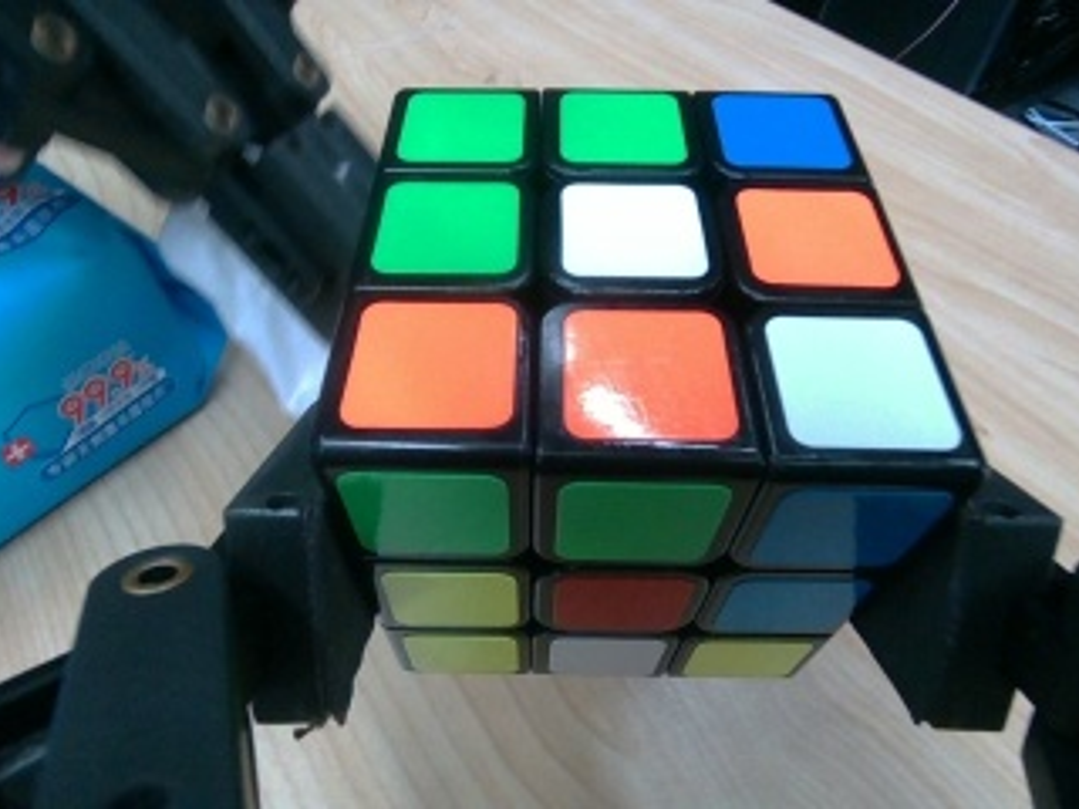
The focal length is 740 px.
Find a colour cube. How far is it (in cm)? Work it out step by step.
Location: (645, 446)
Edges: (329, 377), (953, 388)
Size in pixels = sqrt((953 - 329)^2 + (388 - 377)^2) = 624 px
True size ≈ 4.9 cm
Distance = focal length * true size / size in pixels = 740 * 4.9 / 624 = 5.8 cm
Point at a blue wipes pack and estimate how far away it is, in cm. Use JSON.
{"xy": [21, 345], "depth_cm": 16.4}
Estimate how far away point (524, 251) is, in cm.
6.7
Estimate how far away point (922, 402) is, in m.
0.06
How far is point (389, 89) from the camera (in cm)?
35.3
